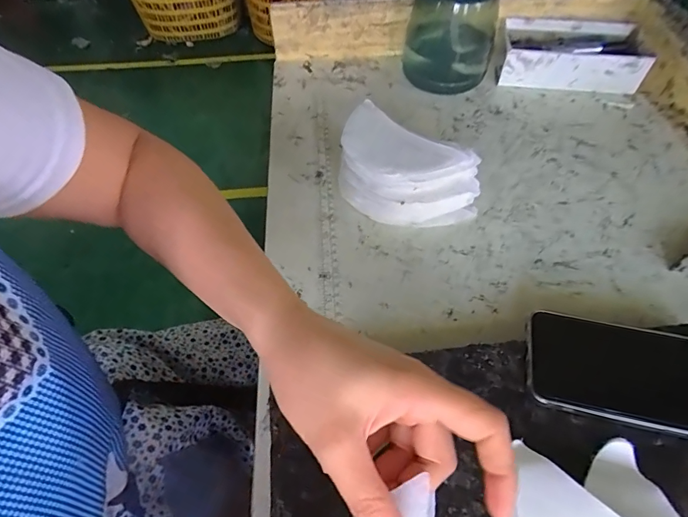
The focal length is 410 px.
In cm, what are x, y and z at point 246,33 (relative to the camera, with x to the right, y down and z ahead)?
(-52.8, -122.0, 220.9)

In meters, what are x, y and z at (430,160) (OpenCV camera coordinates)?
(0.084, -0.095, 0.394)

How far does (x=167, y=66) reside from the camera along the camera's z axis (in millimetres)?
2142

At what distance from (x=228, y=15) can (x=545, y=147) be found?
2185 mm

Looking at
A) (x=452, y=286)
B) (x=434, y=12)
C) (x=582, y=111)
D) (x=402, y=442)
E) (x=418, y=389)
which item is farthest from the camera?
(x=434, y=12)

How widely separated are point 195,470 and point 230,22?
236.2 cm

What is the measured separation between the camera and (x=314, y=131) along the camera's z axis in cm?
52.4

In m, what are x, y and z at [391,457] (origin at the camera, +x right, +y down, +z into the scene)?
(0.027, 0.114, 0.233)

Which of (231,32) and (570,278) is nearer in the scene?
(570,278)

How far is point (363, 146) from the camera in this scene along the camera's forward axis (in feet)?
1.359

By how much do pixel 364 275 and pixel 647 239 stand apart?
293 millimetres

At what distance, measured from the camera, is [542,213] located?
1.433ft

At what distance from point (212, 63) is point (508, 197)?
204.6cm

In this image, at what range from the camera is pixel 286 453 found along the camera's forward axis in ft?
0.924

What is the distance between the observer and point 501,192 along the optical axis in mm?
453

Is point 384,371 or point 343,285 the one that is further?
point 343,285

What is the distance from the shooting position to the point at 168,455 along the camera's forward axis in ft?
1.153

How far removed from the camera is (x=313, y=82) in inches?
23.47

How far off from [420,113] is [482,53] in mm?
124

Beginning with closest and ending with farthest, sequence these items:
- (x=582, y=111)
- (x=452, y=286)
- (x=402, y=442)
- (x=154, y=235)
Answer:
(x=402, y=442), (x=154, y=235), (x=452, y=286), (x=582, y=111)

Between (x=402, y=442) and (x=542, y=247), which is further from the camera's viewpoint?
(x=542, y=247)

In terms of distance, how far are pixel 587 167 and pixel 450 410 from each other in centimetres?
40.7

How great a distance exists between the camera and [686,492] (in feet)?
0.865
